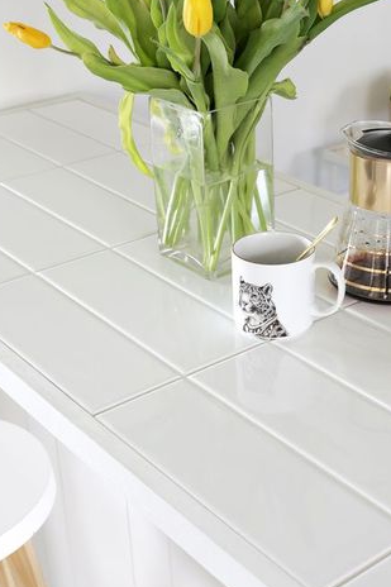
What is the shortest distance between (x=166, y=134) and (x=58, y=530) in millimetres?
677

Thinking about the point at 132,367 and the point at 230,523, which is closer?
the point at 230,523

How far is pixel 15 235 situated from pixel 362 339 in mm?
525

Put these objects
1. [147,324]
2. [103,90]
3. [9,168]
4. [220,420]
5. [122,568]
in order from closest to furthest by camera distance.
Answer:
[220,420], [147,324], [122,568], [9,168], [103,90]

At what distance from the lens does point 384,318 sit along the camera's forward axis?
3.62ft

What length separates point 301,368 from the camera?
3.34ft

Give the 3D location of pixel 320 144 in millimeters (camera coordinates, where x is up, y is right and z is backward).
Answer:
(370, 311, -2460)

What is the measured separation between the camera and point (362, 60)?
8.01ft

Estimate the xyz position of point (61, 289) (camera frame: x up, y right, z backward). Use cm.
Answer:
(1, -16, -120)

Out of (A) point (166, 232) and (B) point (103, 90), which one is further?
(B) point (103, 90)

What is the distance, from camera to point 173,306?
3.77ft

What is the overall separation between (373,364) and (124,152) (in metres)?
0.77

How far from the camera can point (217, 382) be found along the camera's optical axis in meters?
1.00

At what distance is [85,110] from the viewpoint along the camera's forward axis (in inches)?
74.7

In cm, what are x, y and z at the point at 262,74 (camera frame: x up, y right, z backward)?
(25, 8, -112)

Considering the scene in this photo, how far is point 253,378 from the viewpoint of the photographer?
3.29ft

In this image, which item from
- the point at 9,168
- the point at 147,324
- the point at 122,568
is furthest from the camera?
the point at 9,168

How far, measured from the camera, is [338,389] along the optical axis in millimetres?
978

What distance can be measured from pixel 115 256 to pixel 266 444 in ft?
1.50

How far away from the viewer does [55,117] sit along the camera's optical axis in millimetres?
1864

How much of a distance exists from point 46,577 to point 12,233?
0.62 metres

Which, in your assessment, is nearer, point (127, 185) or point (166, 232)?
point (166, 232)

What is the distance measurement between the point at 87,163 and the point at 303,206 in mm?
396
